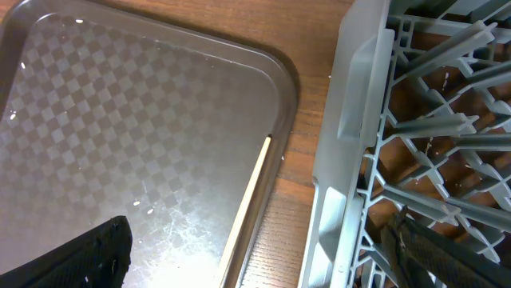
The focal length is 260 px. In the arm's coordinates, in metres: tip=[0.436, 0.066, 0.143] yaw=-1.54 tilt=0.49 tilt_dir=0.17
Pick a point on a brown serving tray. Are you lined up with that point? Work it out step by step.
Brown serving tray: at (144, 103)
Going straight down, the gripper lands at: (265, 188)
Gap right in the picture ~ -0.118 m
Gap up in the picture ~ 0.081 m
Picture right, in the arm's axes = (cos(yaw), sin(yaw)) = (cos(-1.54), sin(-1.54)) = (0.031, -1.000)
Picture up, in the arm's axes = (-sin(yaw), cos(yaw)) = (1.000, 0.031)
Move = gap right * picture right + gap up * picture up = -0.118 * (0.031, -1.000) + 0.081 * (1.000, 0.031) = (0.077, 0.121) m
Goal = tip + move = (0.436, 0.066) + (0.077, 0.121) = (0.513, 0.187) m
Length of the move = sqrt(0.077**2 + 0.121**2) = 0.143 m
Lined up (within 0.02 m)? 0.143 >= 0.02, so no
